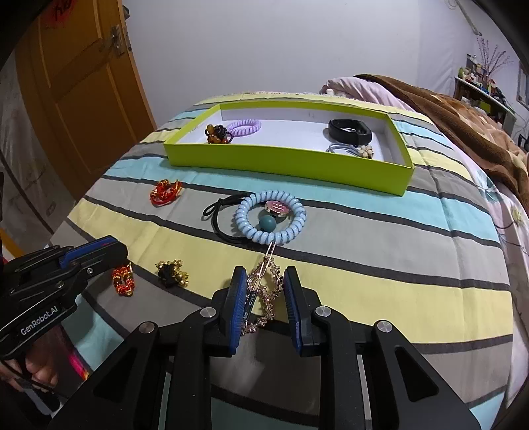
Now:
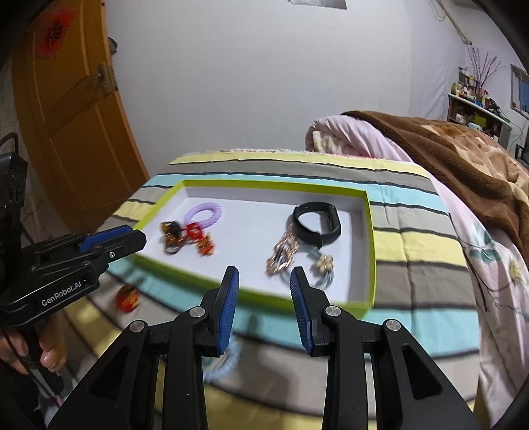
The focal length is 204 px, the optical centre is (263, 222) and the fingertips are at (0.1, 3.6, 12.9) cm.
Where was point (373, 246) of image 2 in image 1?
[401, 139]
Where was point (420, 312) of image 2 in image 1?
[448, 200]
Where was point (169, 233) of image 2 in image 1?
[213, 135]
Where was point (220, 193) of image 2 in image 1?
[255, 114]
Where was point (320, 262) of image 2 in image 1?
[362, 151]
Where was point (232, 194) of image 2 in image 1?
[268, 114]
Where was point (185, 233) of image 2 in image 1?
[229, 137]
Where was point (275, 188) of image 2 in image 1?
[309, 108]
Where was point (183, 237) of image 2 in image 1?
[229, 140]
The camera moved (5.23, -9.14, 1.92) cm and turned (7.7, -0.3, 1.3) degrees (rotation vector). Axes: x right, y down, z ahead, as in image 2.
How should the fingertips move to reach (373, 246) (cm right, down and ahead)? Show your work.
Same point in image 1: (401, 139)
Lens distortion: too large to triangulate
Estimated depth ≈ 16.2 cm
Right of the camera ≈ 9.8 cm
Down from the camera ≈ 2.2 cm
Offset = (right, down, depth) − fingertips = (9.8, 2.2, 16.2) − (0.1, 3.6, 12.9) = (9.7, -1.4, 3.3) cm
Would closing now pinch that exact spot? no
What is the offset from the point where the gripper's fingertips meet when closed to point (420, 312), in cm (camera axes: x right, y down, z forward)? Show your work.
Same point in image 1: (448, 200)
Lens distortion: too large to triangulate
Estimated depth ≈ 13.2 cm
Right of the camera ≈ 14.5 cm
Down from the camera ≈ 8.4 cm
Offset = (right, down, depth) − fingertips = (14.5, 8.4, 13.2) − (0.1, 3.6, 12.9) = (14.4, 4.8, 0.3) cm
Would closing now pinch that exact spot? no
